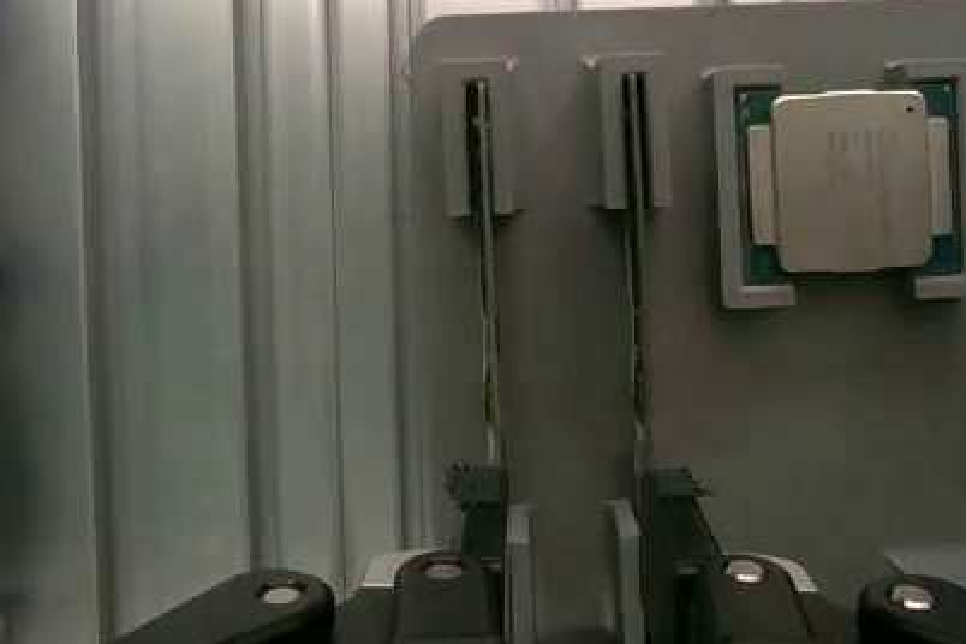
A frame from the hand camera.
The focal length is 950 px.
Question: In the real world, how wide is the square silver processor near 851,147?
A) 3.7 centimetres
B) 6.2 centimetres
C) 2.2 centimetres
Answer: A

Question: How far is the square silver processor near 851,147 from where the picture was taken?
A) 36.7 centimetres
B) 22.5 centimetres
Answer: B

